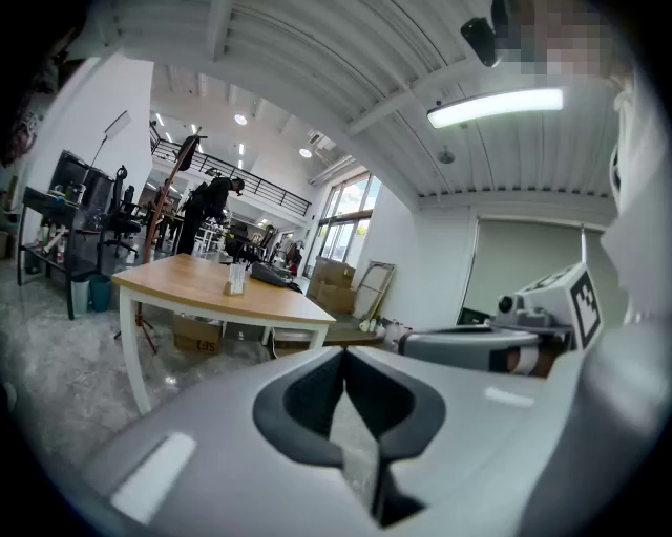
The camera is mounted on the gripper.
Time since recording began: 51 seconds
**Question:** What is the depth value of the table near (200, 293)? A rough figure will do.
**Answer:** Depth: 0.5 m.

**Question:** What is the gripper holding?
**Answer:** The gripper isn't holding anything.

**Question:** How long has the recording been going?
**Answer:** 51 seconds

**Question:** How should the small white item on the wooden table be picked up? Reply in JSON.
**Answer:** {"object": "small white item", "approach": "from above", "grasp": "pinch opposite sides", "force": "gentle"}

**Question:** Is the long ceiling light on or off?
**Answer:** Switched on

